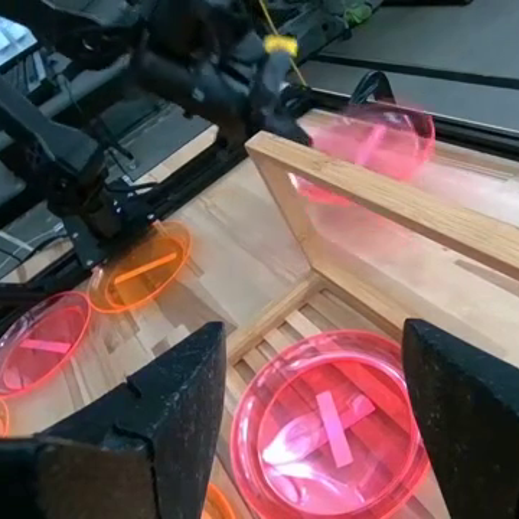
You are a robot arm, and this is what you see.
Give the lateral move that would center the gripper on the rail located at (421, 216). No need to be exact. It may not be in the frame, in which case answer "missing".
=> right: 6 centimetres
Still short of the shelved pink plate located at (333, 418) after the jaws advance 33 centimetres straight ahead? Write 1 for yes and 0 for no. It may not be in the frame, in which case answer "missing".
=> 0
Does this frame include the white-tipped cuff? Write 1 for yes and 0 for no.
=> 0
